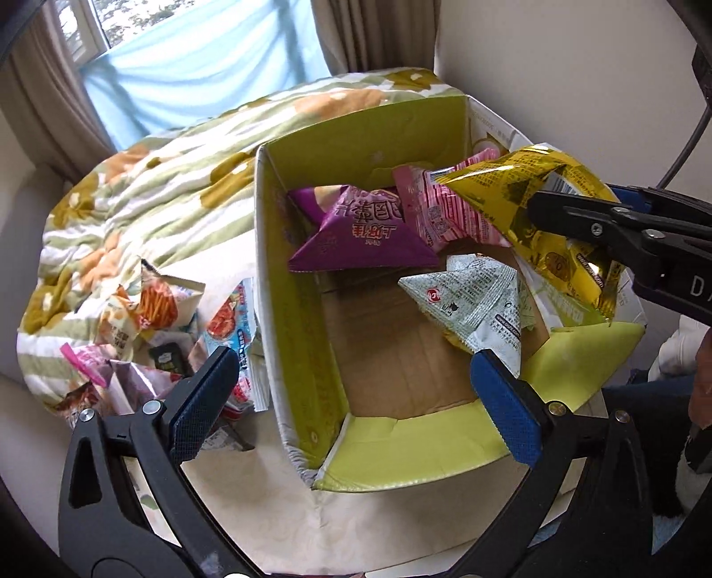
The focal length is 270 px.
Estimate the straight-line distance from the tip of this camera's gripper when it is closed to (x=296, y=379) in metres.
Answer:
0.06

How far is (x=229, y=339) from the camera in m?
0.21

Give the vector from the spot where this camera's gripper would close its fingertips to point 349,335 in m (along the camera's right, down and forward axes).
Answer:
(-0.007, 0.028, 0.142)

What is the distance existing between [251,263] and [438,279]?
0.797 ft

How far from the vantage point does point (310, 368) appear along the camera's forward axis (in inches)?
7.60

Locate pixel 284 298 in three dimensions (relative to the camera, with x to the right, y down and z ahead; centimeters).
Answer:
(-5.3, 1.8, 19.8)

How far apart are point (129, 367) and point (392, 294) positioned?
0.922 ft

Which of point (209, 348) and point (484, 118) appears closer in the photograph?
point (209, 348)

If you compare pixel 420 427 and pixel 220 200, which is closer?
pixel 420 427

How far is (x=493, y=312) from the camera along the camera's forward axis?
0.18 metres

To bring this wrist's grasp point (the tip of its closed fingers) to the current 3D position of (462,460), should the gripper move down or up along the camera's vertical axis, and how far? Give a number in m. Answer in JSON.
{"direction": "down", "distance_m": 0.063}

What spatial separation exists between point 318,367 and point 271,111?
3.029 feet

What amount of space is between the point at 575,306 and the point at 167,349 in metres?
0.42

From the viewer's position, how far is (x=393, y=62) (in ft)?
3.56

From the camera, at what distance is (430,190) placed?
0.27 m

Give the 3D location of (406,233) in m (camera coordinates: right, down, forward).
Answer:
(0.045, -0.036, 0.248)

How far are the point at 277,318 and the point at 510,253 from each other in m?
0.26

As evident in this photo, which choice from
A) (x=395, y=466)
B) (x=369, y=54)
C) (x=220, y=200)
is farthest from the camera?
(x=369, y=54)

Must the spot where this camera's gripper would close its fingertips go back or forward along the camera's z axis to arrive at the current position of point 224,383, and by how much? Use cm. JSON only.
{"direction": "back", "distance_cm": 3.7}

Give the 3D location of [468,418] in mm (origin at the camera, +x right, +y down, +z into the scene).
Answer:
(86, 112, 178)

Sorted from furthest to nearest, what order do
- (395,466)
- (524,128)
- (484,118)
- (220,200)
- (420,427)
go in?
(524,128) > (220,200) > (484,118) > (420,427) > (395,466)

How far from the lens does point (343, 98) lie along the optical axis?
0.78m

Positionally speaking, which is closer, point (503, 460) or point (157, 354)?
point (503, 460)

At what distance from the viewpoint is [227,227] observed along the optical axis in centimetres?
59.8

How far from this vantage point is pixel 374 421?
0.22 meters

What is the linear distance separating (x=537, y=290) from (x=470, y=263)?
12.1cm

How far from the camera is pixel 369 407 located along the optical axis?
0.23 metres
